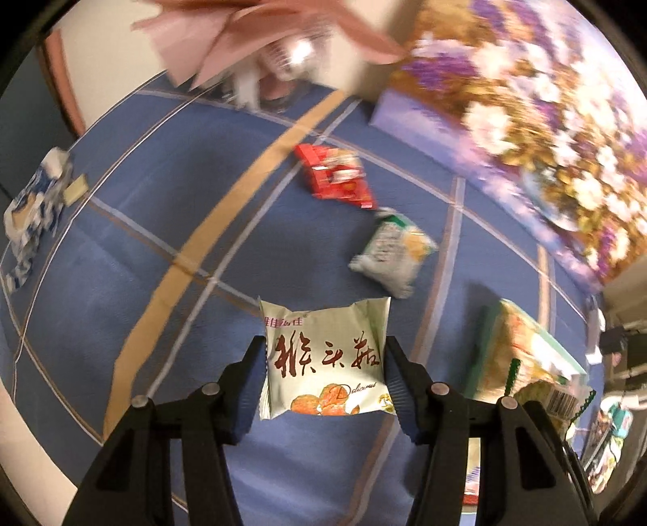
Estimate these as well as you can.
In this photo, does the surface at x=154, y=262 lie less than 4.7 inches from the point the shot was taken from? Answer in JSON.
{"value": false}
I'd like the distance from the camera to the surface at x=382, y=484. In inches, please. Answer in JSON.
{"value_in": 6.5}
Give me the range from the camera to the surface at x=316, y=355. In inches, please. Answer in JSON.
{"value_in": 4.2}
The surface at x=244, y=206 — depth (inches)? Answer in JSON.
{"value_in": 9.2}
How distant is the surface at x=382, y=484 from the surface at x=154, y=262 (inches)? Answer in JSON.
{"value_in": 11.8}
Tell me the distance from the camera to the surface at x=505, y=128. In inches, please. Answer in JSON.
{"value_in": 8.8}
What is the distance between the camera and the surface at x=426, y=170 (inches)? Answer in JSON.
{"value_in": 11.9}
